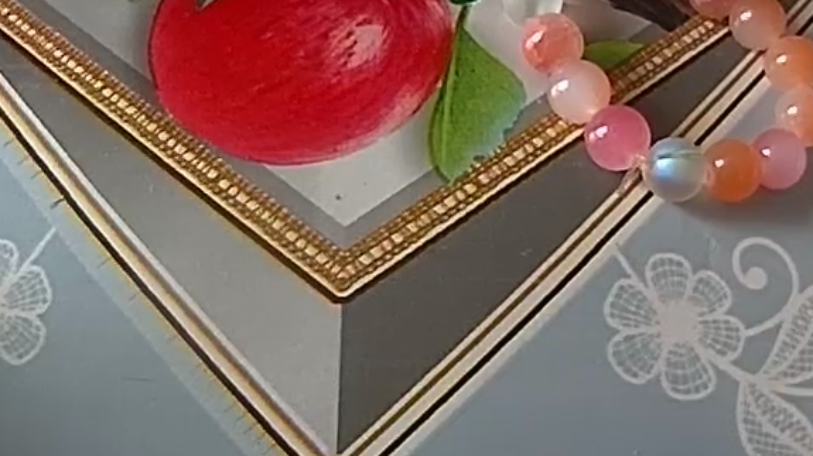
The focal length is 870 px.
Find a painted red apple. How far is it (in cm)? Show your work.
Position in the image: (318, 52)
Endpoints: (150, 35), (448, 61)
Size in pixels = sqrt((448 - 150)^2 + (61 - 35)^2) = 299 px
Real size: about 5.0 cm
Distance = focal length * real size / size in pixels = 870 * 5.0 / 299 = 14.5 cm
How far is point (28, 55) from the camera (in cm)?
13.9
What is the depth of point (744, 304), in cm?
12.4
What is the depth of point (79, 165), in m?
0.132
